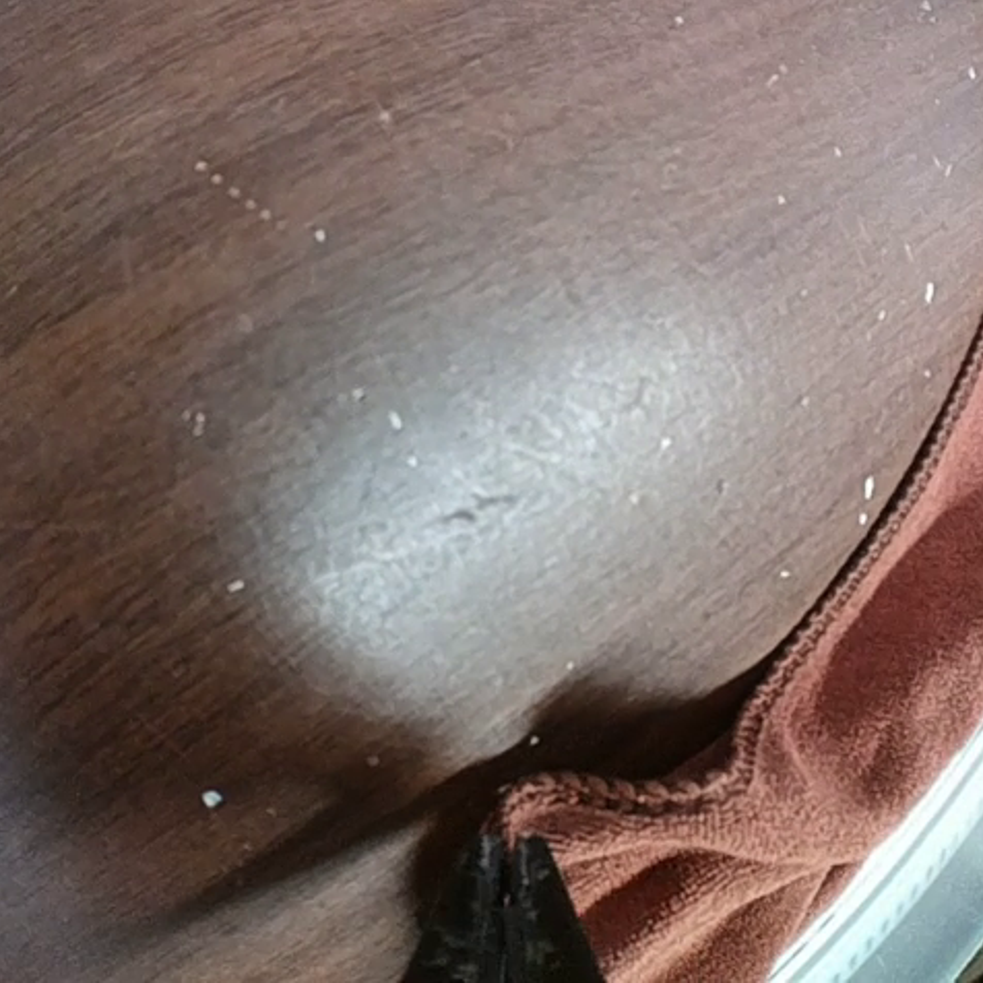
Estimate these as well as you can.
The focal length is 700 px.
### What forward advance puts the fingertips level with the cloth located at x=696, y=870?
Still 1.7 centimetres.

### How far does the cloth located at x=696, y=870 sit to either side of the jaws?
3.8 centimetres right, more or less.

